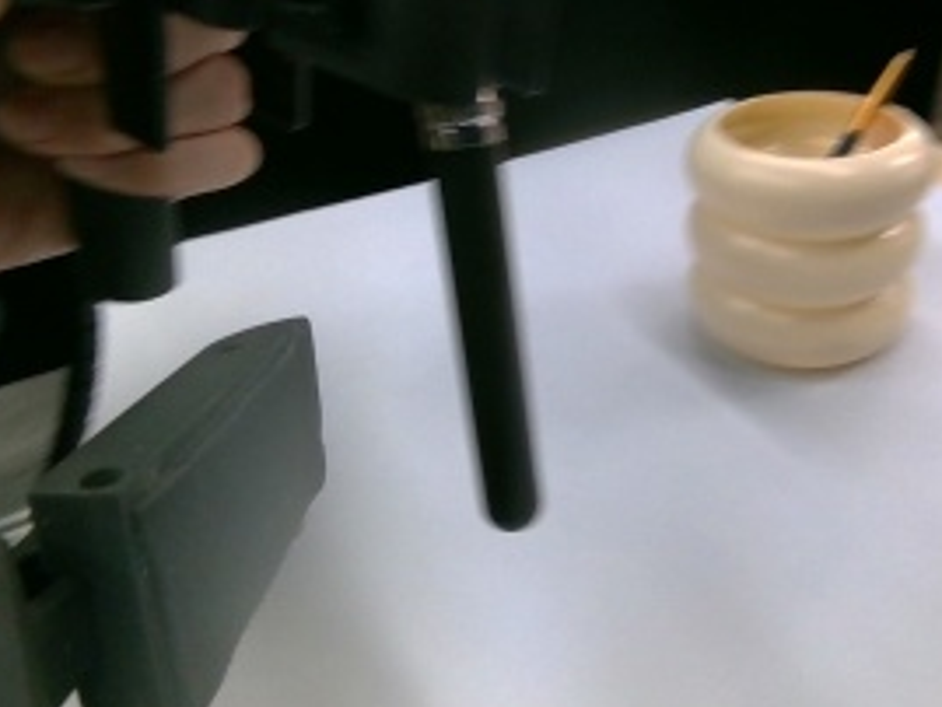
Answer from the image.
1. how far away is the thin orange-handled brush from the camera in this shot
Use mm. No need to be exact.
Depth: 328 mm.
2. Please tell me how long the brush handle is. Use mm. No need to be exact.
69 mm or so.
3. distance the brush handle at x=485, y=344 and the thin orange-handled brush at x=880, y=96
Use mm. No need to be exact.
The distance is about 263 mm.
